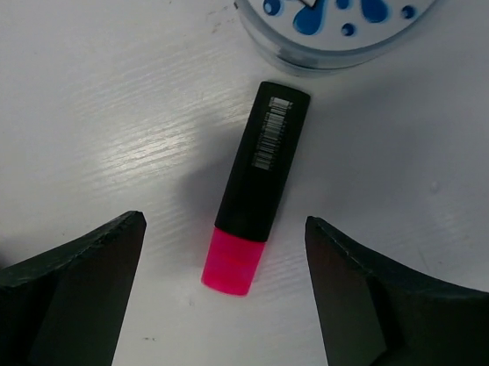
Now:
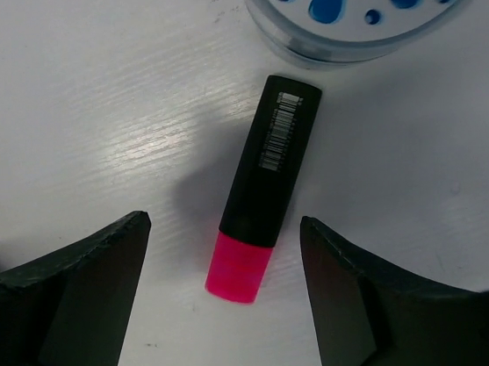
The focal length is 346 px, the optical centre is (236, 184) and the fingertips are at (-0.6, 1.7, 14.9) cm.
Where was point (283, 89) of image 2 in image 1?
[274, 94]
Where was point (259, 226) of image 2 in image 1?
[253, 222]
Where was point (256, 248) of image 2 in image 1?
[250, 242]
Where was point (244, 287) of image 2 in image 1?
[238, 281]
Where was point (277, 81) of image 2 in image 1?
[269, 86]
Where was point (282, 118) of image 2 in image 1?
[273, 120]
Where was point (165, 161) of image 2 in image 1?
[164, 161]
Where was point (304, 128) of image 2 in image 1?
[294, 130]
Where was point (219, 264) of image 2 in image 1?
[215, 259]
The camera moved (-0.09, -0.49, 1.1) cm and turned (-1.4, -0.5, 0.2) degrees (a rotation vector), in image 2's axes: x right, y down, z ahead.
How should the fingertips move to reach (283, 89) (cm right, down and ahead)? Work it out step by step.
Same point in image 1: (274, 94)
Lens distortion: small
Without the rotation = (274, 94) rotated by (1.4, 0.5, -0.2) degrees = (277, 85)
Disparity in x = 277 − 283 = -6 px, too small to triangulate
Depth by eye ≈ 14.2 cm
Right of the camera = (x − centre x) × depth ÷ focal length = (283 − 236) × 14.2 ÷ 346 = 1.9 cm
Down from the camera = (y − centre y) × depth ÷ focal length = (89 − 184) × 14.2 ÷ 346 = -3.9 cm
From the fingertips = (right, down, depth) − fingertips = (1.9, -3.9, 14.2) − (-0.6, 1.7, 14.9) = (2.5, -5.6, -0.7) cm
Would the fingertips close on that exact spot? no
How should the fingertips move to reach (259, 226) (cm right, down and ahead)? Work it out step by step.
Same point in image 1: (253, 222)
Lens distortion: small
Without the rotation = (253, 222) rotated by (1.4, 0.5, -0.2) degrees = (256, 213)
Disparity in y = 213 − 226 = -13 px
Pixels from centre = 213 − 184 = 29 px
Depth = (focal length × move down − pixels from centre × move ahead) ÷ disparity = (346 × (-0.49) − 29 × 1.1) ÷ (-13) = (-169.54 − 31.9) ÷ (-13) = -201.44 ÷ (-13) = 15.5 cm
Right of the camera = (x − centre x) × depth ÷ focal length = (259 − 236) × 15.5 ÷ 346 = 1.0 cm
Down from the camera = (y − centre y) × depth ÷ focal length = (226 − 184) × 15.5 ÷ 346 = 1.9 cm
From the fingertips = (right, down, depth) − fingertips = (1.0, 1.9, 15.5) − (-0.6, 1.7, 14.9) = (1.6, 0.2, 0.6) cm
Would the fingertips close on that exact spot? yes
